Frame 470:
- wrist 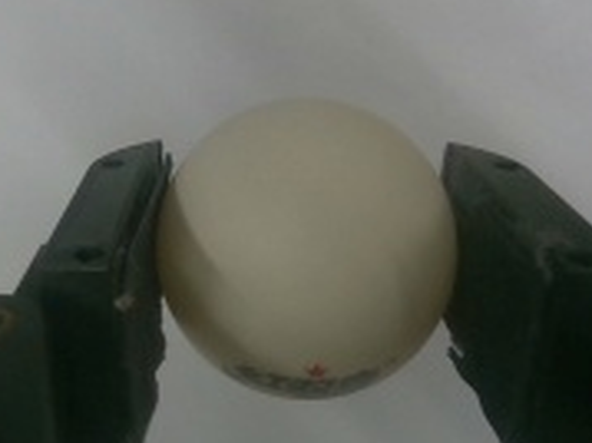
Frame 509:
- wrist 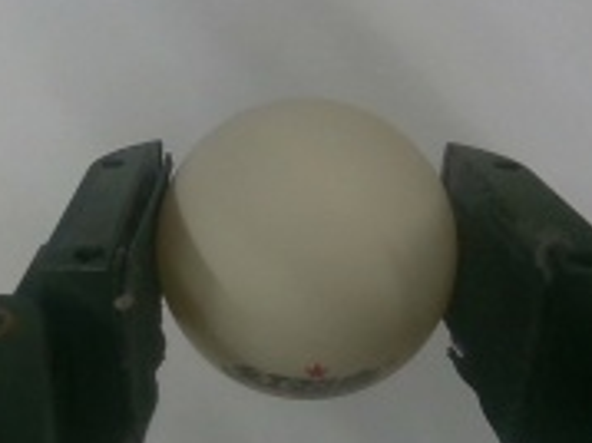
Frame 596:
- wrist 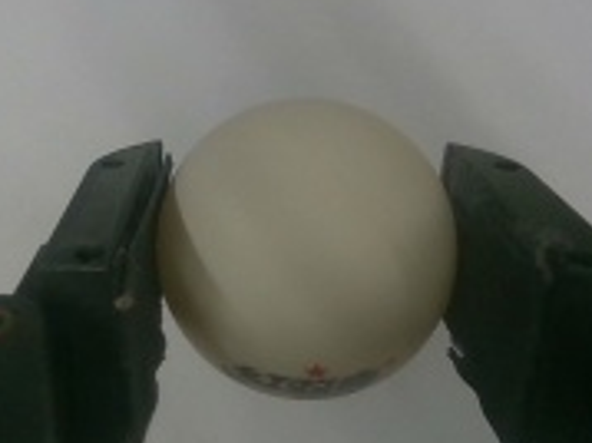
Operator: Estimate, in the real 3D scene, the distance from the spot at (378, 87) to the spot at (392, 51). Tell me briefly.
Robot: Looks like 1.4 cm.
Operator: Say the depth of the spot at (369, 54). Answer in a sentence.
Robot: It's roughly 24.6 cm from the lens.
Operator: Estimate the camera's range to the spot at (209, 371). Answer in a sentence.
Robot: I'd say 22.1 cm.
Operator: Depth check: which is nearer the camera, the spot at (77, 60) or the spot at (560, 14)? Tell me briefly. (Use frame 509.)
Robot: Should be the spot at (77, 60).
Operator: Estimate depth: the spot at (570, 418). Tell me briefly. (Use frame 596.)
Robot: Somewhere near 7.8 cm.
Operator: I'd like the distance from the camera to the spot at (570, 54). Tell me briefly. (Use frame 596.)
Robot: Maybe 25.7 cm.
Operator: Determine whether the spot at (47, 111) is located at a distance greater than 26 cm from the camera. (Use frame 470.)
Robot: nope
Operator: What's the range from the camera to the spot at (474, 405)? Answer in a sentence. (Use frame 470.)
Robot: The spot at (474, 405) sits about 20.7 cm away.
